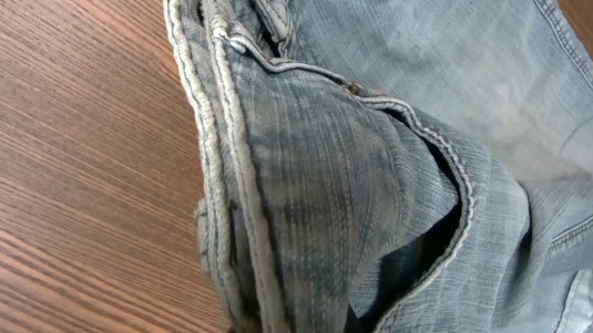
When you look at this photo, can you tell me which of the two, pixel <553, 163> or pixel <170, 302>, is positioned farther away from the camera that took it?
Answer:
pixel <553, 163>
When you look at this photo, can you tell me which of the two, pixel <470, 8> or pixel <87, 162>, is positioned farther away from the camera that took it?
Answer:
pixel <470, 8>
When you look at this photo, can you tell me which of the two, pixel <513, 104> or pixel <1, 113>, is positioned farther away from the camera that took it?
Answer:
pixel <513, 104>
